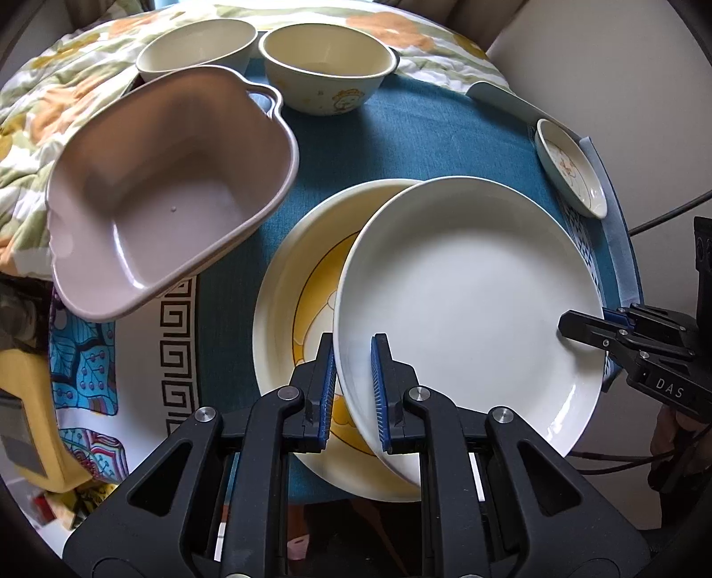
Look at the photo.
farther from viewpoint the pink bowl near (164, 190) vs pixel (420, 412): the pink bowl near (164, 190)
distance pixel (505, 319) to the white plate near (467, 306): 29 mm
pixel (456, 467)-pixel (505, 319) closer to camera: pixel (456, 467)
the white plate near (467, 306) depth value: 145 mm
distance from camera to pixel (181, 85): 123 mm
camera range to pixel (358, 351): 115 mm
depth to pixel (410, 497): 105 mm
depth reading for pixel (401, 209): 133 mm
